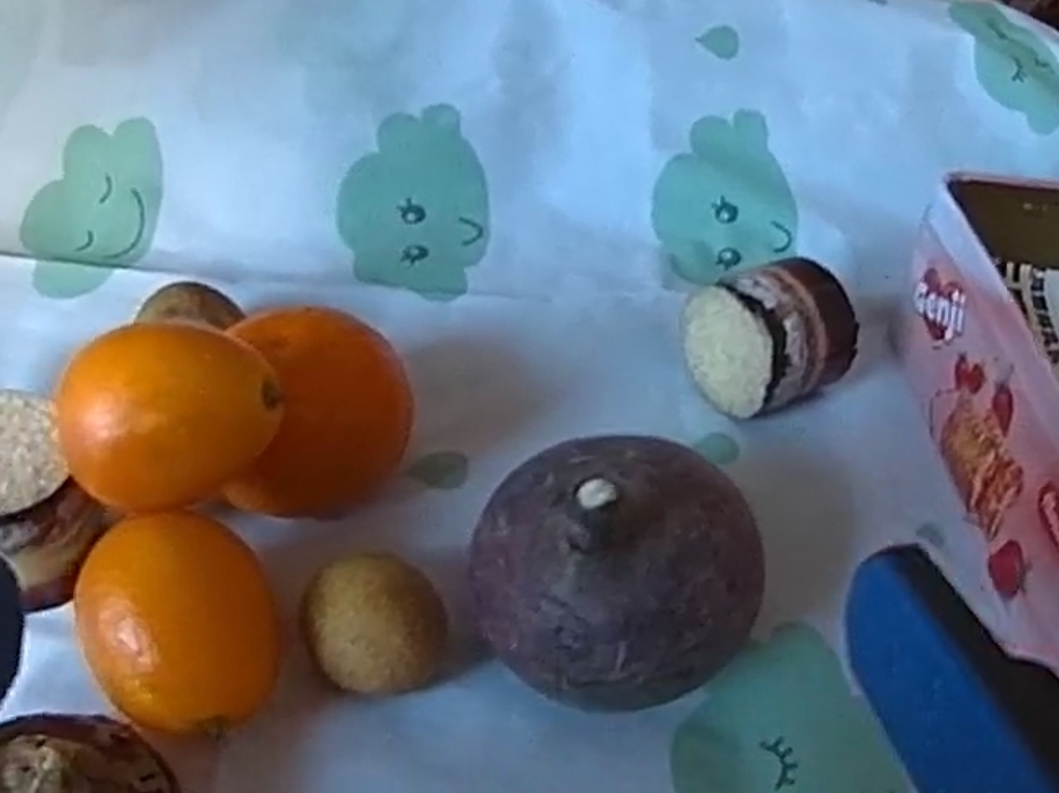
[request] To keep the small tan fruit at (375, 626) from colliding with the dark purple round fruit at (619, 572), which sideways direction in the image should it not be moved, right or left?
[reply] right
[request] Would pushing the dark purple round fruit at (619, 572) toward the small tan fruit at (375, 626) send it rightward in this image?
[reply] no
